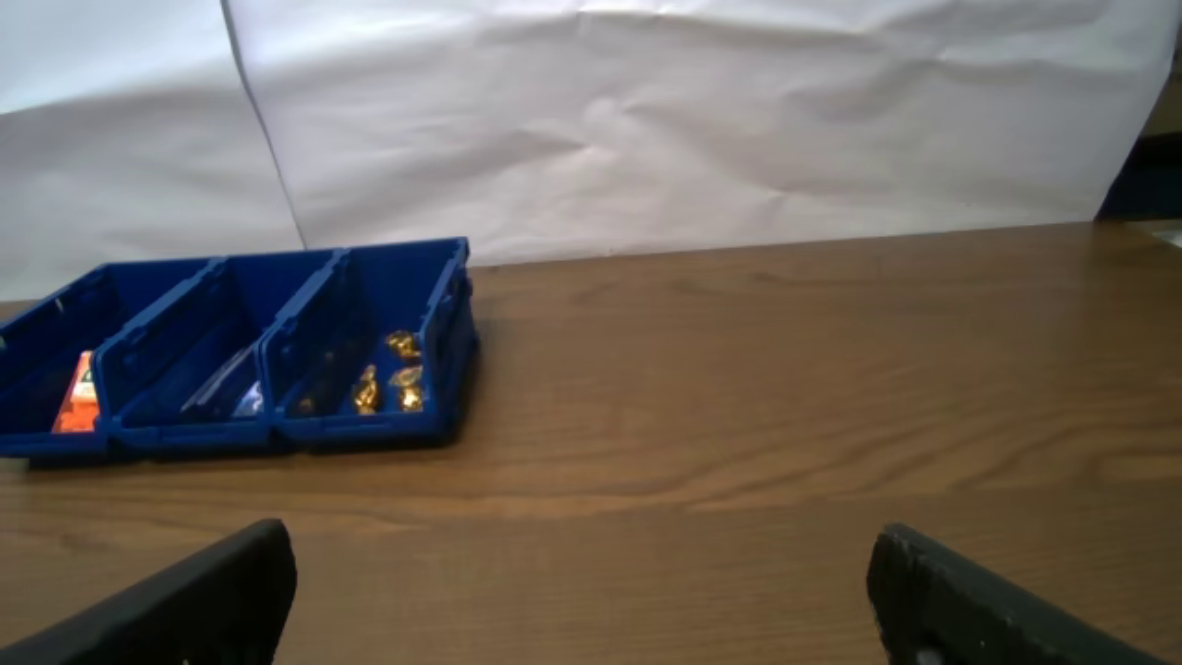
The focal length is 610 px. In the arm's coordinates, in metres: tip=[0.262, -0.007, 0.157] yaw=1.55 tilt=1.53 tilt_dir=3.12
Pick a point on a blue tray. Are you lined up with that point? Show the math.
Blue tray: at (198, 326)
Where the gripper would land, going straight down: below the image
Offset right in the image ~ -0.295 m
Offset up in the image ~ 0.302 m
Image right, in the arm's axes = (cos(yaw), sin(yaw)) = (cos(1.55), sin(1.55)) = (0.021, 1.000)
Image up, in the arm's axes = (-sin(yaw), cos(yaw)) = (-1.000, 0.021)
Move = offset right * image right + offset up * image up = -0.295 * (0.021, 1.000) + 0.302 * (-1.000, 0.021) = (-0.308, -0.289) m
New position = tip + move = (0.262, -0.007) + (-0.308, -0.289) = (-0.046, -0.296) m
Length of the move = sqrt((-0.308)**2 + (-0.289)**2) = 0.422 m
Lined up (within 0.02 m)? 0.422 >= 0.02, so no
